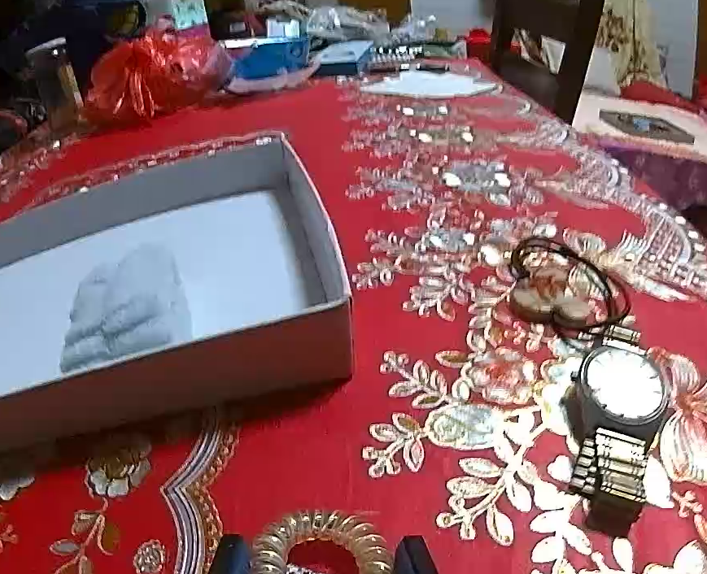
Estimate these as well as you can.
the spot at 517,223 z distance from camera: 28.2 cm
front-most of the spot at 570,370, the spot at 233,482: the spot at 233,482
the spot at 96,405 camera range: 16.1 cm
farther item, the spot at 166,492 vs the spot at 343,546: the spot at 166,492
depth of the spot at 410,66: 76.9 cm
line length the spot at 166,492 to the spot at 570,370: 15.5 cm
